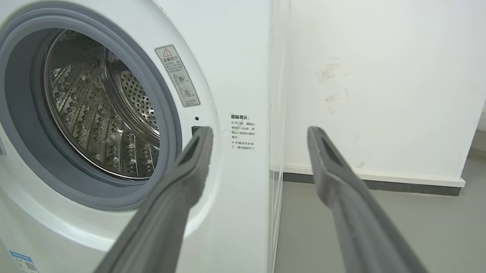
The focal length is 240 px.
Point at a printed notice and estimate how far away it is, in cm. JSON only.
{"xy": [241, 124], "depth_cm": 29.8}
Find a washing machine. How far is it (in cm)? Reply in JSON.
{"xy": [115, 45], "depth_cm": 30.4}
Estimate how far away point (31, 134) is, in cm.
43.3
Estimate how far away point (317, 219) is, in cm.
82.6
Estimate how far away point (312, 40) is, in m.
0.823
